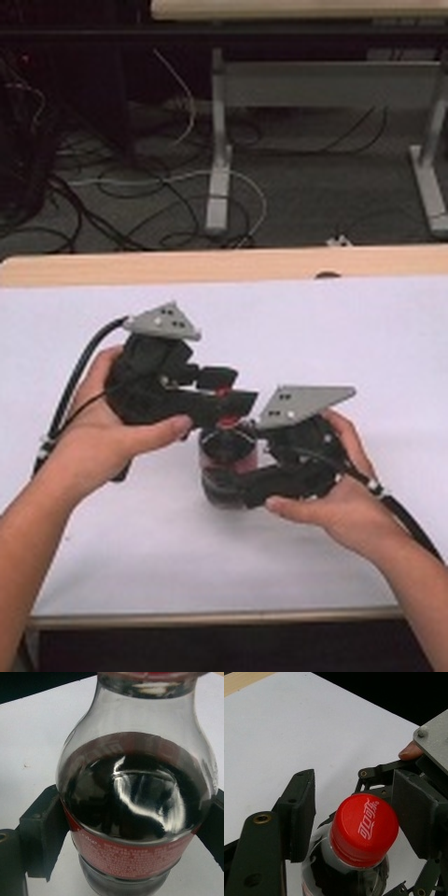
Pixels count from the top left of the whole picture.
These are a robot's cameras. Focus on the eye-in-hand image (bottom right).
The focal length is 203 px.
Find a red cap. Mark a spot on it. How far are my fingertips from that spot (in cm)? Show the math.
Where the fingertips would meet: at (357, 787), depth ≈ 11.2 cm
Red cap: at (364, 827), depth ≈ 10.3 cm
Forward = object depth - fingertip depth = 10.3 - 11.2 = -0.9 cm
Right of the fingertips ≈ 0.3 cm
Down from the fingertips ≈ 2.0 cm
Total distance = √(forward² + right² + down²) = √((-0.9)² + 0.3² + 2.0²) = 2.2 cm
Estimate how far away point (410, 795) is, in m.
0.090
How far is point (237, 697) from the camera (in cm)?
40.1
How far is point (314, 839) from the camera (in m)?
0.148
